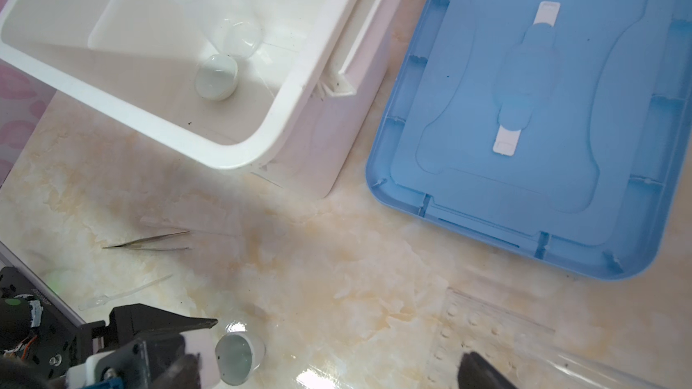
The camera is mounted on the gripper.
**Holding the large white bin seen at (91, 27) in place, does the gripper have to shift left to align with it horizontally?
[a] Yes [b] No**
[a] Yes

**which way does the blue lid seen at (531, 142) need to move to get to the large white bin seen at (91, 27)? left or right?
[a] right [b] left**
[b] left

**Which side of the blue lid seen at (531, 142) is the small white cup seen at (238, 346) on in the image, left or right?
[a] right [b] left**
[b] left

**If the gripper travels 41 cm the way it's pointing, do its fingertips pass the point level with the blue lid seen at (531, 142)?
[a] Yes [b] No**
[a] Yes

